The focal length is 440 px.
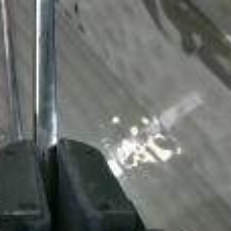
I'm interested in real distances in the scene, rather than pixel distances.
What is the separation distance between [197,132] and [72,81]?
70 millimetres

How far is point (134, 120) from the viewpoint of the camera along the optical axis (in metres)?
0.24

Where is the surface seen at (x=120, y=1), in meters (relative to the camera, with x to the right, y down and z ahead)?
(0.001, -0.053, 0.215)

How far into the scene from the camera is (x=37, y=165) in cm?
9.0

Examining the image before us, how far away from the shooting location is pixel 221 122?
0.20 metres

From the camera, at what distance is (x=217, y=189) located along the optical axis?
227mm

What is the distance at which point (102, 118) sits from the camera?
235 mm

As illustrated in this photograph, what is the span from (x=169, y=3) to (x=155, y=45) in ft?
0.08

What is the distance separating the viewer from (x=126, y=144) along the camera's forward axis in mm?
230

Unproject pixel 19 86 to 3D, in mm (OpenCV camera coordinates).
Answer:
(-52, -16, 236)

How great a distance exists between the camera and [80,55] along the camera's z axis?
0.25 meters

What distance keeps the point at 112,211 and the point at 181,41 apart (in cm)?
13.2

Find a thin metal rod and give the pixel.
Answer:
(43, 25)

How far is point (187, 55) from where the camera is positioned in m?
0.20
